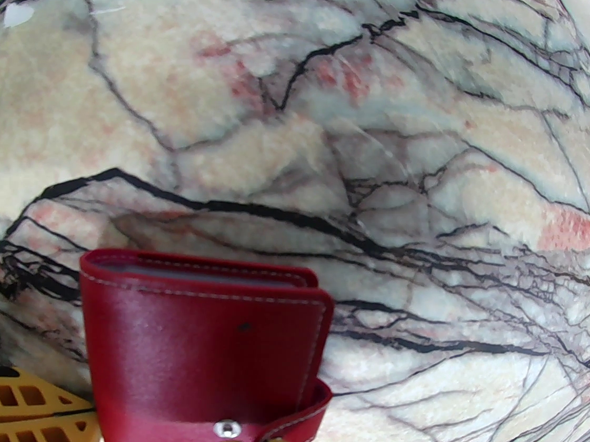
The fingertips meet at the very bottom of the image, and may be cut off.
What's the left-right and up-down distance between where the gripper is pointing and the metal stud?

0.013 metres to the left; 0.016 metres down

What depth does the camera see the metal stud at?
A: 0.105 metres
B: 0.470 metres
C: 0.174 metres
D: 0.286 metres

A: 0.105 metres

